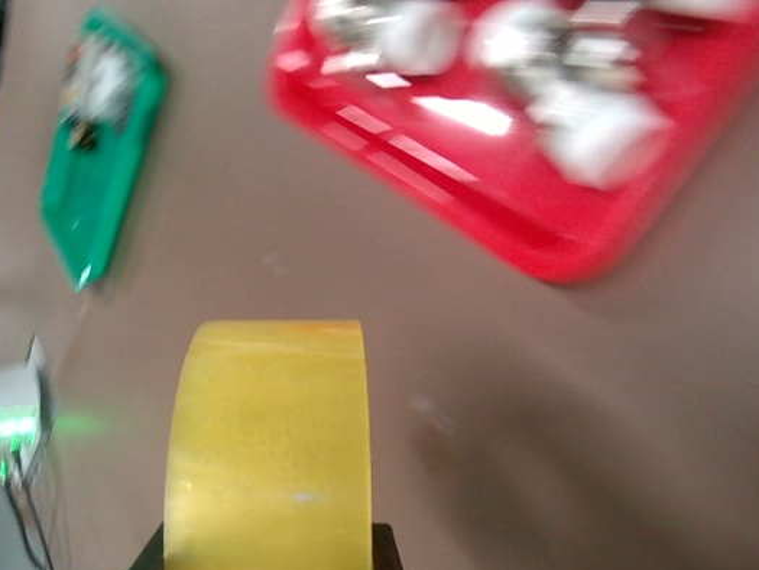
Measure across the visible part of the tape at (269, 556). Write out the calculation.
Real span ≈ 4.9 cm
Edge pixels: (165, 501), (369, 501)
Span in pixels = 369 - 165 = 204 px
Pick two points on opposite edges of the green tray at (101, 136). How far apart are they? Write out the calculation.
Real span ≈ 33.7 cm
Edge pixels: (59, 255), (131, 29)
Span in pixels = sqrt((131 - 59)^2 + (255 - 29)^2) = 237 px
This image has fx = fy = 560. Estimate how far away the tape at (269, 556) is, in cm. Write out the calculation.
Depth = focal length * real span / span in pixels = 560 * 4.9 / 204 = 13.5 cm
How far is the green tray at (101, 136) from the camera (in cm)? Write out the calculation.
Depth = focal length * real span / span in pixels = 560 * 33.7 / 237 = 79.6 cm
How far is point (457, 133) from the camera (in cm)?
36.3
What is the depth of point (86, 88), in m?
0.736
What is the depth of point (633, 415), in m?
0.285
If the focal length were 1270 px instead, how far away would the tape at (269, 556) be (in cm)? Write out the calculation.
Depth = focal length * real span / span in pixels = 1270 * 4.9 / 204 = 30.5 cm
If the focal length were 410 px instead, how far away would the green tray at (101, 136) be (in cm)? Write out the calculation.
Depth = focal length * real span / span in pixels = 410 * 33.7 / 237 = 58.3 cm
